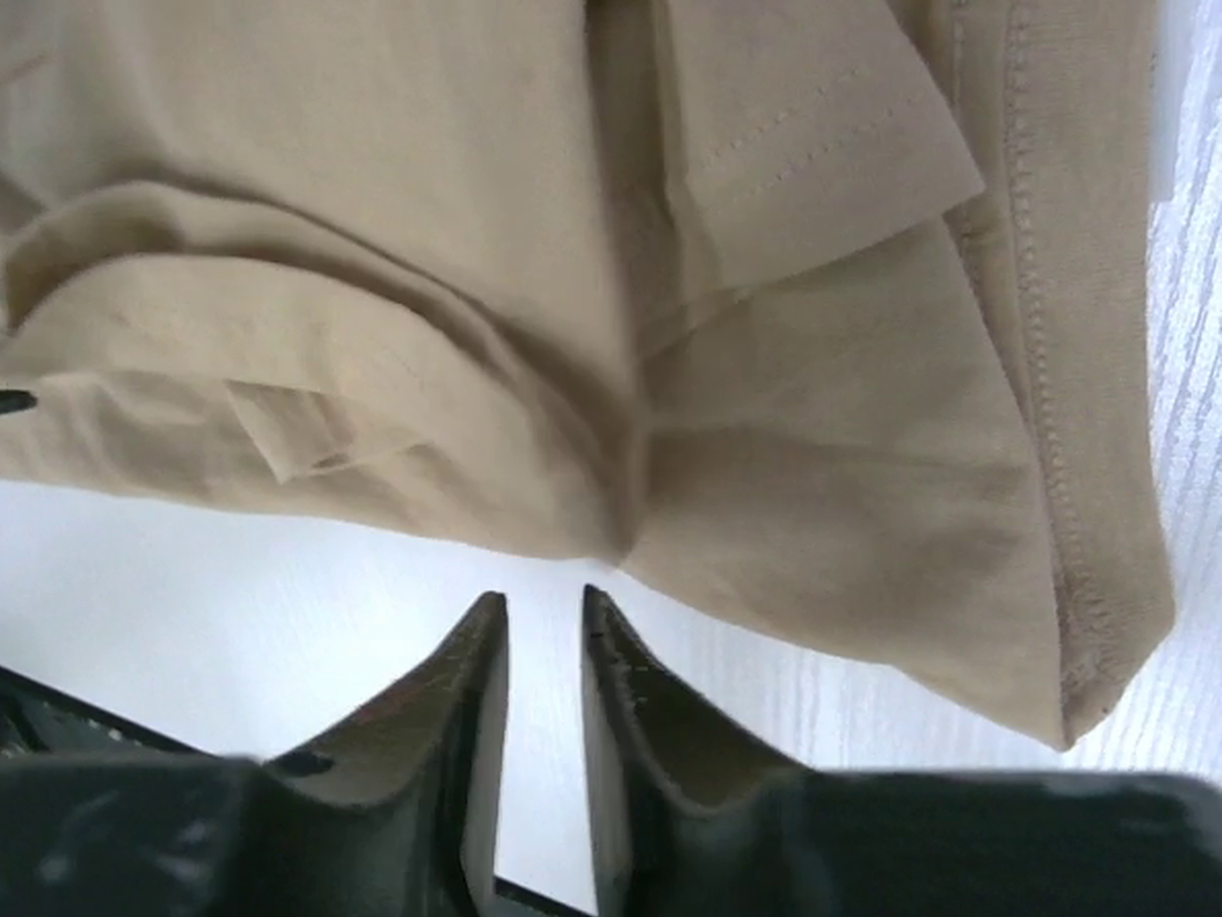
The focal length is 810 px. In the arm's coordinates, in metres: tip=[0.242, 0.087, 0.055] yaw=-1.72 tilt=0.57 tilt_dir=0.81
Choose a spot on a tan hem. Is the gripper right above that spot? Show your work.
Tan hem: pixel (351, 331)
Spot straight below the gripper: (610, 530)
Error right in the picture ≈ -0.056 m
Error up in the picture ≈ 0.038 m
Picture right, in the arm's axes = (cos(yaw), sin(yaw)) = (cos(-1.72), sin(-1.72)) = (-0.149, -0.989)
Picture up, in the arm's axes = (-sin(yaw), cos(yaw)) = (0.989, -0.149)
Move = error right × picture right + error up × picture up = -0.056 × (-0.149, -0.989) + 0.038 × (0.989, -0.149) = (0.046, 0.050) m
Target = tip + move = (0.242, 0.087) + (0.046, 0.050) = (0.288, 0.137) m
Length of the move = √(0.046² + 0.050²) = 0.068 m
Lined up (within 0.02 m)? 0.068 ≥ 0.02, so no
